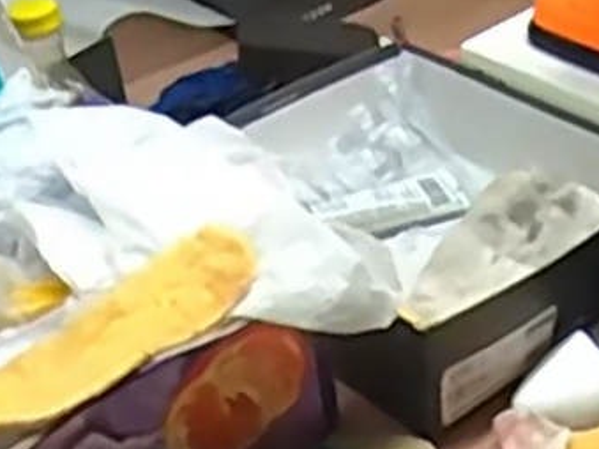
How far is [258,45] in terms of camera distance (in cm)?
105.6

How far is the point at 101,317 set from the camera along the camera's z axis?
685mm

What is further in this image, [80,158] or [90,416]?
[80,158]

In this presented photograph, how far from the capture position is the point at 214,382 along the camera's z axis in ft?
2.30

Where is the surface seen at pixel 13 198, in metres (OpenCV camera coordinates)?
(-0.179, -0.016, 0.764)

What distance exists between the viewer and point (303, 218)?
27.79 inches

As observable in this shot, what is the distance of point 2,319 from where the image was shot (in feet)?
2.40

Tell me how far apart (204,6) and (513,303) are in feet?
2.09

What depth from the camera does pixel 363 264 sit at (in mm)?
693

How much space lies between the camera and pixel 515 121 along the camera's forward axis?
3.101 ft

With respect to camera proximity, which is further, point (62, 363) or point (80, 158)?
point (80, 158)

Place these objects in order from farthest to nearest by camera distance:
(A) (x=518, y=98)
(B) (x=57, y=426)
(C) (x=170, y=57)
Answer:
(C) (x=170, y=57), (A) (x=518, y=98), (B) (x=57, y=426)

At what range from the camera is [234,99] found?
3.509 feet

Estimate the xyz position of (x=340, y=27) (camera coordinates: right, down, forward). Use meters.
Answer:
(0.037, -0.177, 1.080)

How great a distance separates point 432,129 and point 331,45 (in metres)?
0.12

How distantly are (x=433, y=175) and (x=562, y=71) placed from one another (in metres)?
0.14

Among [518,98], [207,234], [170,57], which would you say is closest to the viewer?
[207,234]

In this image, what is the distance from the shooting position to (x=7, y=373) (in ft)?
2.20

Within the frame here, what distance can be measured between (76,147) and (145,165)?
0.04 metres

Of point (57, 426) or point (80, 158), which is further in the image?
point (80, 158)

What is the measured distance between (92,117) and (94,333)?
160mm

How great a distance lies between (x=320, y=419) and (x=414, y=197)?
0.25m

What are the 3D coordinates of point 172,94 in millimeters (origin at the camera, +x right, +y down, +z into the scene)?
(-115, -118, 1097)
